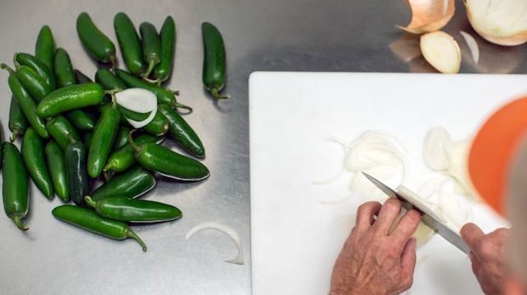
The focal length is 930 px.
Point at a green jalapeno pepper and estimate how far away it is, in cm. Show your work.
Location: (133, 209)
Opposite edges: (86, 202), (180, 214)
Size in the image = √((180 - 86)² + (214 - 202)²) = 95 px
True size ≈ 9.3 cm
Depth = focal length × true size / size in the image = 930 × 9.3 / 95 = 91.0 cm
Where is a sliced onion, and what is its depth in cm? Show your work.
Location: (222, 230)
Opposite edges: (198, 224), (242, 250)
Size in the image = √((242 - 198)² + (250 - 224)²) = 51 px
True size ≈ 5.2 cm
Depth = focal length × true size / size in the image = 930 × 5.2 / 51 = 94.8 cm
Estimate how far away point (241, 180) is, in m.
0.966
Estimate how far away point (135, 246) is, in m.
0.926
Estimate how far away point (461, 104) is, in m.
0.972
